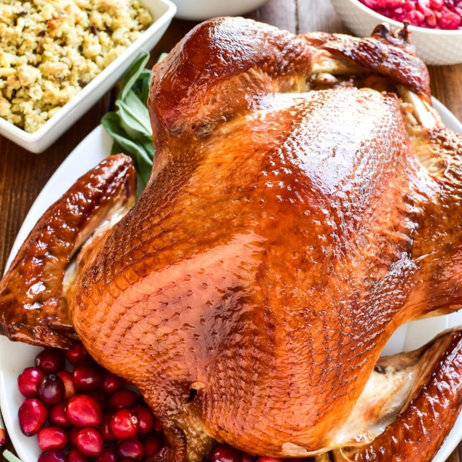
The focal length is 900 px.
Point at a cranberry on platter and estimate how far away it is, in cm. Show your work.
Location: (32, 416)
Edge pixels: (29, 436), (35, 398)
Span in pixels = √((35 − 29)² + (436 − 398)²) = 38 px
Physical span ≈ 2.0 cm
Distance = focal length × physical span / span in pixels = 900 × 2.0 / 38 = 47.4 cm
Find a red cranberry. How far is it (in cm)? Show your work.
Location: (84, 411)
Edge pixels: (68, 402), (101, 421)
Span in pixels = √((101 − 68)² + (421 − 402)²) = 38 px
Physical span ≈ 2.0 cm
Distance = focal length × physical span / span in pixels = 900 × 2.0 / 38 = 47.4 cm
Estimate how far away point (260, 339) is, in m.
0.407
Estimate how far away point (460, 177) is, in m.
0.457
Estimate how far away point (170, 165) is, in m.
0.450
